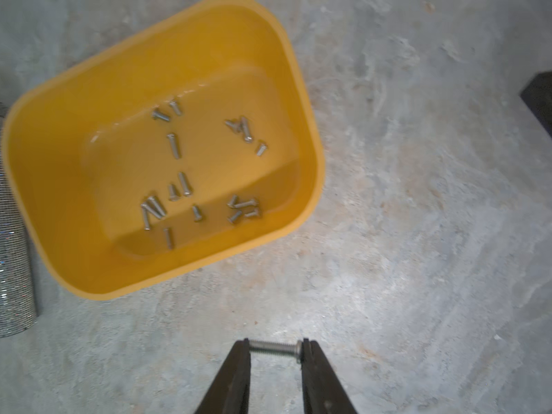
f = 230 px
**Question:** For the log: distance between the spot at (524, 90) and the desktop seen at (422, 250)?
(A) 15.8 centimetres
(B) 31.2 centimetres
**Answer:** (A)

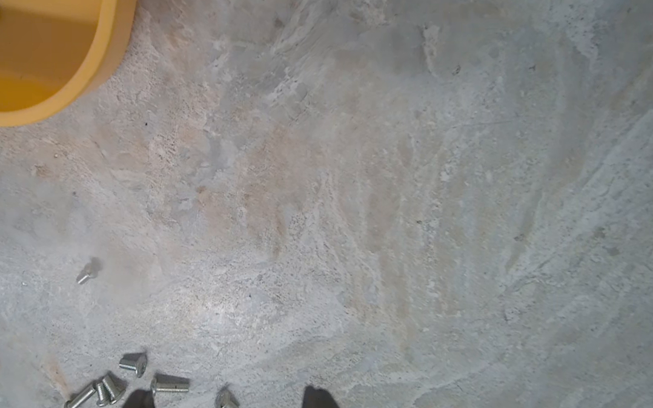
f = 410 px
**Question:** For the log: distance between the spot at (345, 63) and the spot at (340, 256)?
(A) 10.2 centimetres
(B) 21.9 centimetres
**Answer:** (A)

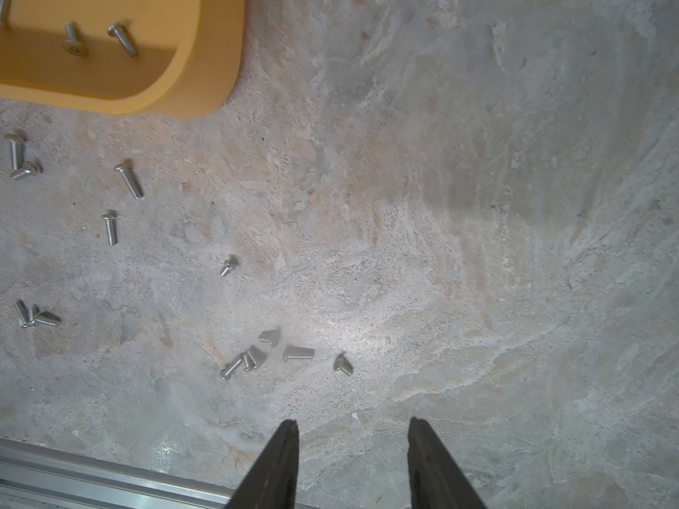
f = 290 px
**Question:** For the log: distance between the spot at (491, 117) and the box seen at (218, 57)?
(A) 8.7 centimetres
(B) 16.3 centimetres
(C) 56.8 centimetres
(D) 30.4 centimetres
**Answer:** (B)

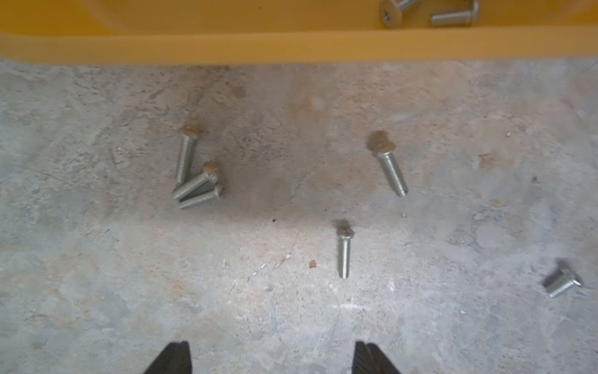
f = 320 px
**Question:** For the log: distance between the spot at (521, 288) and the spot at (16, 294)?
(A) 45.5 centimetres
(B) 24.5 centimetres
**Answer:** (B)

